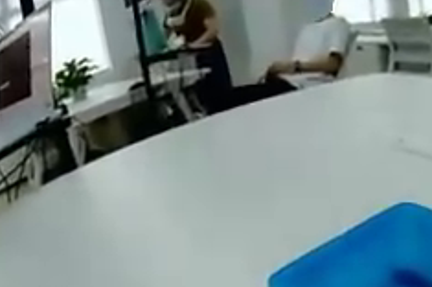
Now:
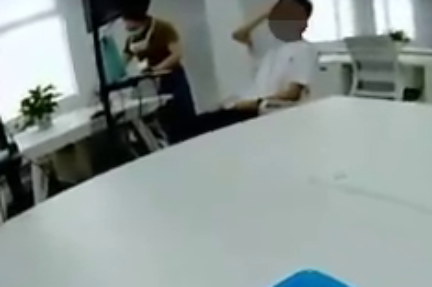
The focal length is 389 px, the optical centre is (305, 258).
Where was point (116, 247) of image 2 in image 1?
[186, 196]
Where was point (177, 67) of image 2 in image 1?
[215, 41]
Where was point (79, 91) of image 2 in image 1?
[114, 65]
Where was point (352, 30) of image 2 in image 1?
[386, 11]
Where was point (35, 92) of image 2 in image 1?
[70, 65]
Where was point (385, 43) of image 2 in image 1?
[421, 25]
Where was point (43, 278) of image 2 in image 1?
[109, 225]
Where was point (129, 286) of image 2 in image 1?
[207, 228]
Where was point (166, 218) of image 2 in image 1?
[233, 171]
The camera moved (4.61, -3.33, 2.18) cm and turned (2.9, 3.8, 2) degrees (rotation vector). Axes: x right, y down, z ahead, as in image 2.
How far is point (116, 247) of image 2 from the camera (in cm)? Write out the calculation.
Match in image 1: (186, 196)
Lens distortion: too large to triangulate
Estimated depth: about 41.3 cm
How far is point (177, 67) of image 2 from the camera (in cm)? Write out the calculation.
Match in image 1: (215, 41)
Lens distortion: too large to triangulate
Estimated depth: about 209.8 cm
